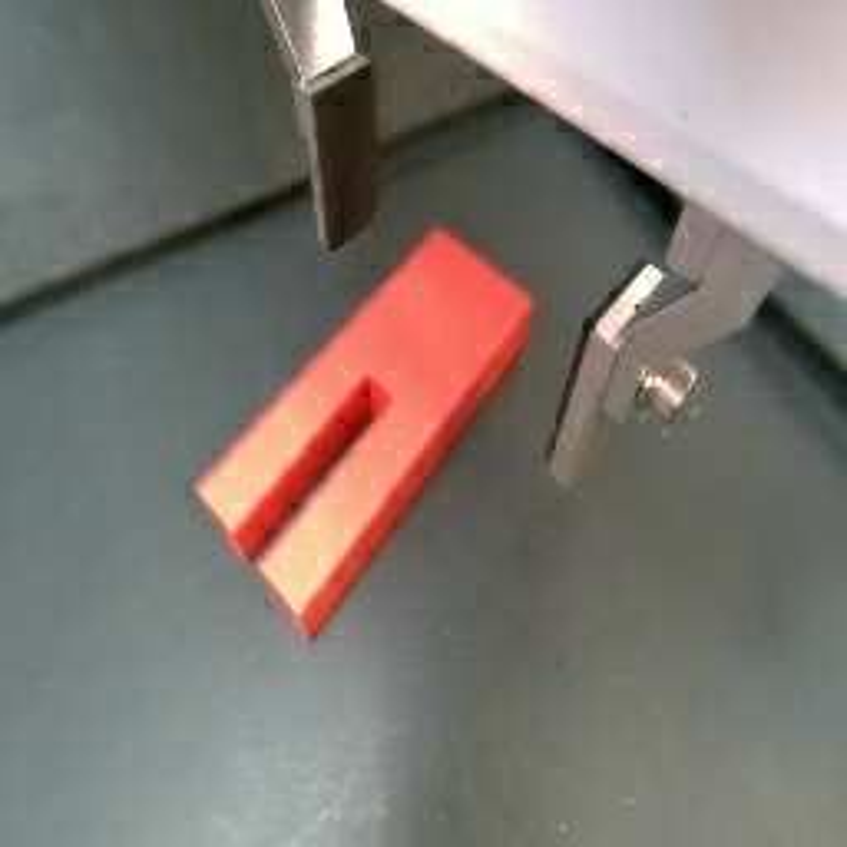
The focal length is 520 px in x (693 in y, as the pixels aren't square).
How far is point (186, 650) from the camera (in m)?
0.132
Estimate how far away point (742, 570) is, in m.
0.142
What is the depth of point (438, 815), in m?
0.117
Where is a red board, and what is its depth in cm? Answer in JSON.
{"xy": [385, 398], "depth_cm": 15.0}
